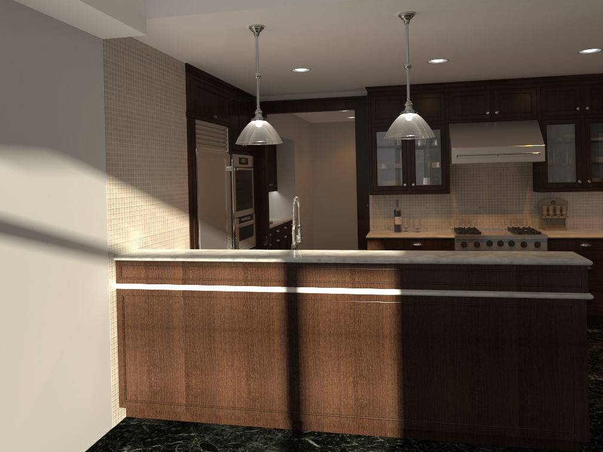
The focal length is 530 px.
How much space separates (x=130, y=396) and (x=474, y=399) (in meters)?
2.15

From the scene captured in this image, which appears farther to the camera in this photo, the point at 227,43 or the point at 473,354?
the point at 227,43

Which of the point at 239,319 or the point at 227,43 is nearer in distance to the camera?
the point at 239,319

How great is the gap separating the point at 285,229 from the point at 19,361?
550cm

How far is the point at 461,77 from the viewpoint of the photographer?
5.49 metres

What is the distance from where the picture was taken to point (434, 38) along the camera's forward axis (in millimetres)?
3826

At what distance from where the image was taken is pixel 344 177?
392 inches

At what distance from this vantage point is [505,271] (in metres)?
2.99

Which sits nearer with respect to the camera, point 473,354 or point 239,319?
point 473,354

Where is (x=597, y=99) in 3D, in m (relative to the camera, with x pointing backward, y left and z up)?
(-5.50, -3.15, 1.35)

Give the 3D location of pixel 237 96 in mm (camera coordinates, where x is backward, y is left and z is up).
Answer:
(-5833, 727, 1468)

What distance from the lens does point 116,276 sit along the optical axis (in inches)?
137

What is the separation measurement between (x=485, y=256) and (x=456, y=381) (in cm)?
74

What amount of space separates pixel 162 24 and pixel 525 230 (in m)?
4.26

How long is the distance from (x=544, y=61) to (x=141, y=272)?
399 centimetres

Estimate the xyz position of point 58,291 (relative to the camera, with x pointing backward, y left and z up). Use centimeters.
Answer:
(-292, 133, -36)

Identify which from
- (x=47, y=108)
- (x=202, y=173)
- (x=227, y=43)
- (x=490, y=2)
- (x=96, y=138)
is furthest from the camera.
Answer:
(x=202, y=173)

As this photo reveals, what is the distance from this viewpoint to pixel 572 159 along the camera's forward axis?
561 cm

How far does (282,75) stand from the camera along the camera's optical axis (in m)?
5.15

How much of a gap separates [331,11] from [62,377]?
2.62m

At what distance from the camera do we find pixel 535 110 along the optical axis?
5.62 m

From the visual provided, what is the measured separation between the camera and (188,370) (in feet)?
11.3

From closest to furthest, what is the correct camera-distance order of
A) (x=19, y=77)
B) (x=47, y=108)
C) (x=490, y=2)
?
(x=19, y=77)
(x=47, y=108)
(x=490, y=2)
